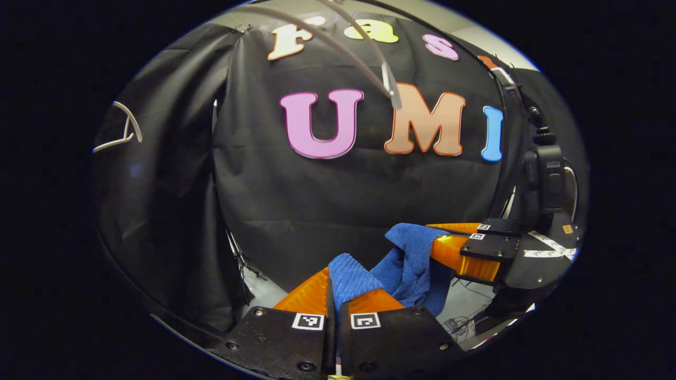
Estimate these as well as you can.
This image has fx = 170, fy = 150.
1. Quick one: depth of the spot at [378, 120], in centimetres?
50.3
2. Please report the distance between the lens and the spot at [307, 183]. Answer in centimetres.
60.6
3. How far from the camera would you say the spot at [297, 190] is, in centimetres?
61.7
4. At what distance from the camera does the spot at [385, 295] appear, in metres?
0.090
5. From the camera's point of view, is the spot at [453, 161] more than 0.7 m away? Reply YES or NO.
NO.
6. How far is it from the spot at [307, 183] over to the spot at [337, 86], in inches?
16.1
